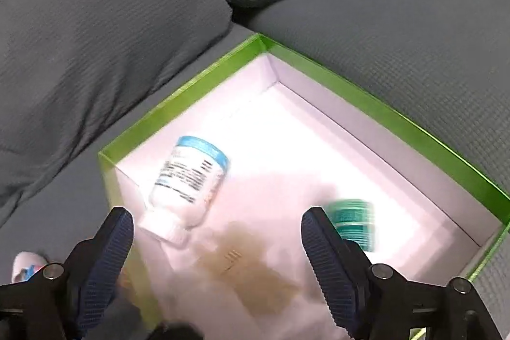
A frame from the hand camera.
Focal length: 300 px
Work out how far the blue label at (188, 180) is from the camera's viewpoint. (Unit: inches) about 9.2 in
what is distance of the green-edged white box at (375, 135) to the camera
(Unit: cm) about 19.9 cm
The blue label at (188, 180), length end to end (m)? about 0.088 m
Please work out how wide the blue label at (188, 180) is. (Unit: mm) about 49 mm
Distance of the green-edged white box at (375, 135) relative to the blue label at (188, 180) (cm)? about 14.9 cm
